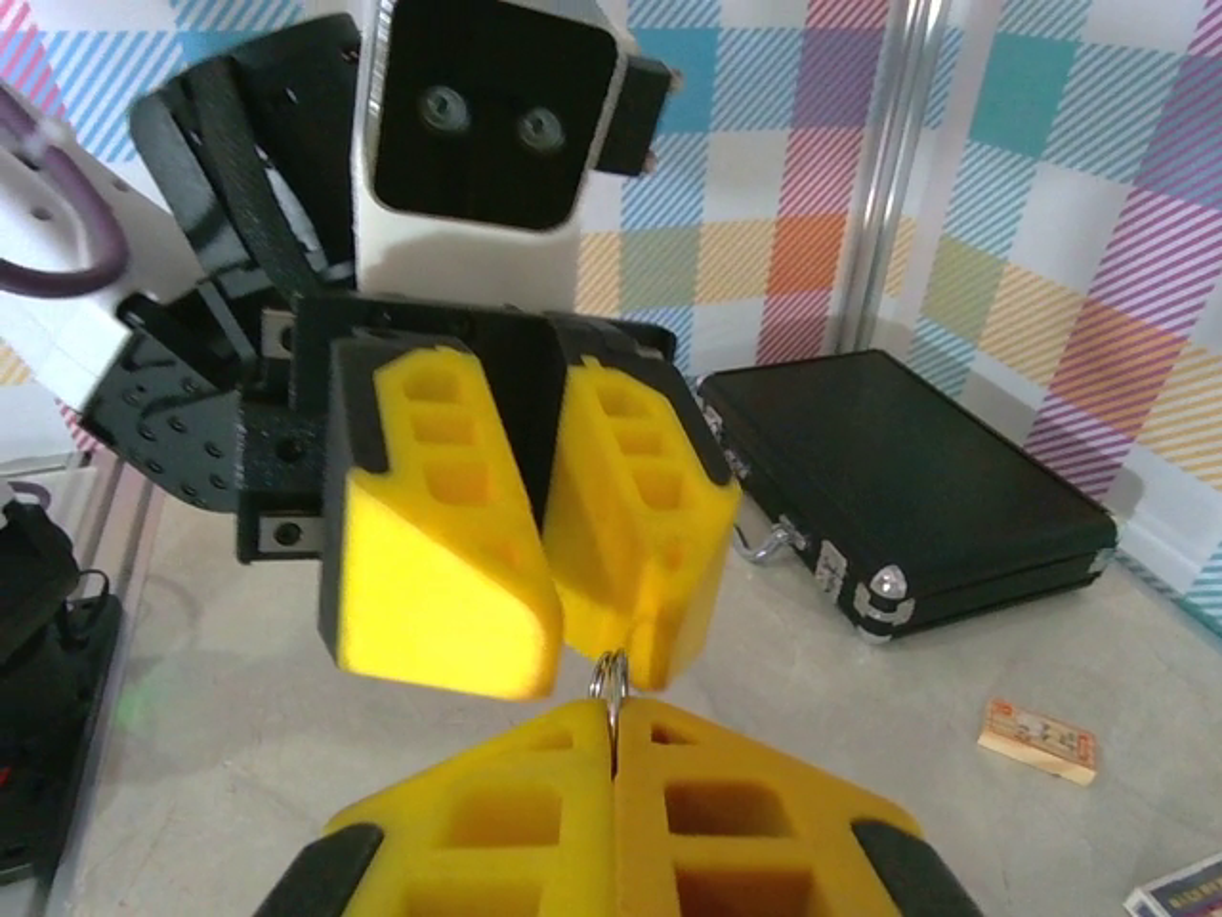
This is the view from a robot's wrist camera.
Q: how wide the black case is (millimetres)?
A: ~309 millimetres
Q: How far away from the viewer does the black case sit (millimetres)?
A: ~517 millimetres
